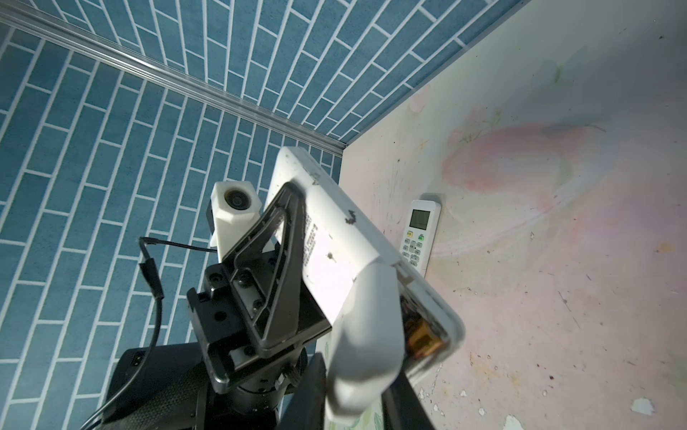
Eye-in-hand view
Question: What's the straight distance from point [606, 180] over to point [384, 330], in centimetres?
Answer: ~26.0 centimetres.

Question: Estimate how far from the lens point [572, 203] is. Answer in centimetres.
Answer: ~22.8 centimetres.

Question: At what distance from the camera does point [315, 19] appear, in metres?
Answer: ~0.408 metres.

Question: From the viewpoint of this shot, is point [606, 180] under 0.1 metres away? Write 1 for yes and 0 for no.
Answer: 0

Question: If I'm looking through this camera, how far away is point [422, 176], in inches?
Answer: ~16.3 inches.

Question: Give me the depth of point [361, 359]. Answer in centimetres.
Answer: ~7.1 centimetres.

